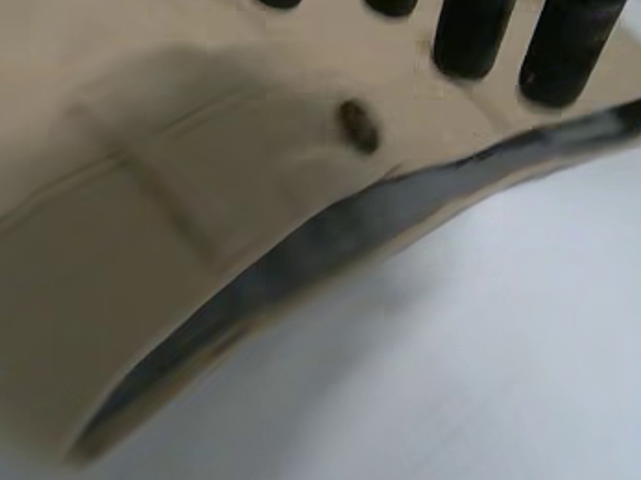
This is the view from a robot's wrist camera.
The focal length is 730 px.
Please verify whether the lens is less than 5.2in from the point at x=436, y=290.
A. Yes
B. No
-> B
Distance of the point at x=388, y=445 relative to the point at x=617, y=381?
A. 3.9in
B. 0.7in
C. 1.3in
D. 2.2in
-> A
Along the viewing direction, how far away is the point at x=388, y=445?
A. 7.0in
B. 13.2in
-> A
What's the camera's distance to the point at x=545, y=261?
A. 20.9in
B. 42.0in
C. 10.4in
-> C
